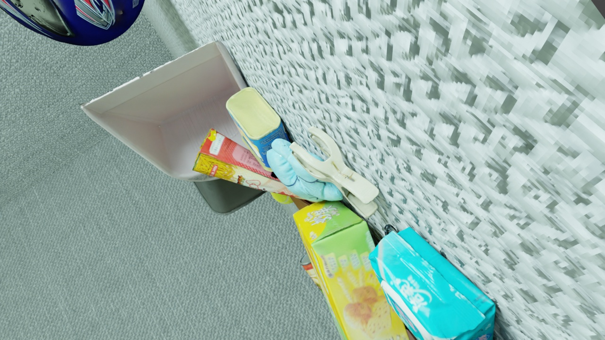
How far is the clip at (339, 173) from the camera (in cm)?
40.8
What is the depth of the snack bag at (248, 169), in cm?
71.1
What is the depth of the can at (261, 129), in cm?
63.7
